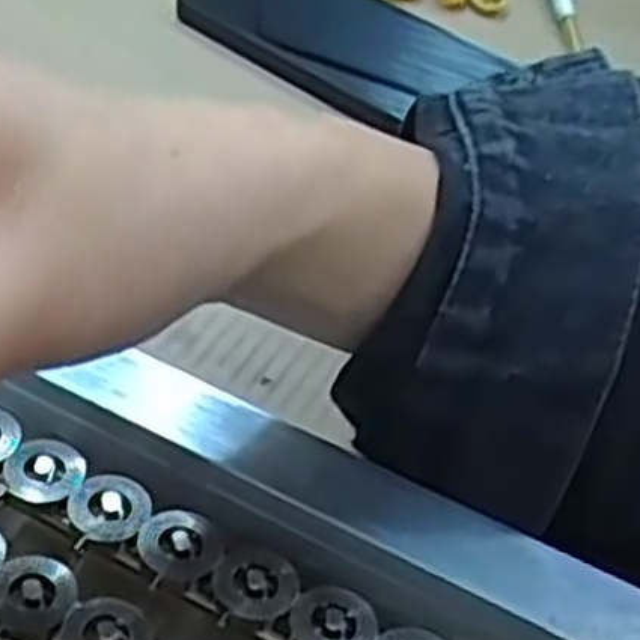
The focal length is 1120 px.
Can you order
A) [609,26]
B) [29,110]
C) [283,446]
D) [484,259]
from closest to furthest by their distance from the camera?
[29,110], [484,259], [283,446], [609,26]

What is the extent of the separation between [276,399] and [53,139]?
0.179 m

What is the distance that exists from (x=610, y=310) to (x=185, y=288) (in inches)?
4.30

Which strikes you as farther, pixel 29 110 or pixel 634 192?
pixel 634 192

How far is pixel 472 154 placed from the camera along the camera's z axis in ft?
0.907

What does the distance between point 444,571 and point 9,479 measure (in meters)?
0.116

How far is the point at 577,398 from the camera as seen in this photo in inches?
10.89

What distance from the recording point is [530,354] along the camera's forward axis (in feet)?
0.892

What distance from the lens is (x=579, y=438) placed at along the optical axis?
27.7 cm

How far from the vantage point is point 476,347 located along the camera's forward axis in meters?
0.268

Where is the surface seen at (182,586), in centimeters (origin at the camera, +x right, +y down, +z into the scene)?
(-3.4, 6.7, 27.5)

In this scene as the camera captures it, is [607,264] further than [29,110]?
Yes

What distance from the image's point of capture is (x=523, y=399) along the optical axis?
10.75 inches

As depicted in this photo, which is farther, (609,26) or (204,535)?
(609,26)

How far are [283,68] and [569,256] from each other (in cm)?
27.3

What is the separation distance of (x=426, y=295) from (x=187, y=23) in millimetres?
318

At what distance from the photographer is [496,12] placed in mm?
586

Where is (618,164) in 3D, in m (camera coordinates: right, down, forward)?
(0.070, -0.036, 0.286)

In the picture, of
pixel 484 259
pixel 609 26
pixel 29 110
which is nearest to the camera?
pixel 29 110

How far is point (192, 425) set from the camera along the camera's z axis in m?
0.300

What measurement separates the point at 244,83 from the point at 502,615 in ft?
1.047

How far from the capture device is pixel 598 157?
286mm

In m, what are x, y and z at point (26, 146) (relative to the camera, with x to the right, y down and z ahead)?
(-0.051, -0.030, 0.197)
